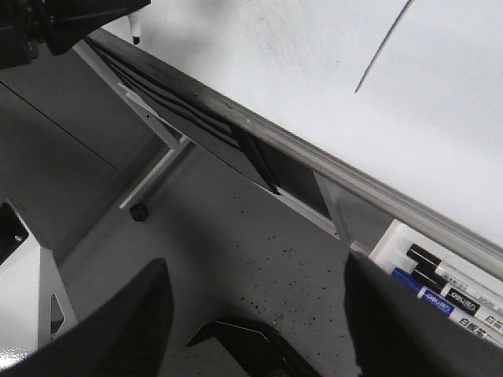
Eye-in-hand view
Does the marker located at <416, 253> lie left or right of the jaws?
Right!
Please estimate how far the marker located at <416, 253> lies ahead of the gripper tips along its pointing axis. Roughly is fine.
Around 24 cm forward.
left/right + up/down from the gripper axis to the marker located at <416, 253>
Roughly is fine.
Move the gripper 17 cm right and 14 cm down.
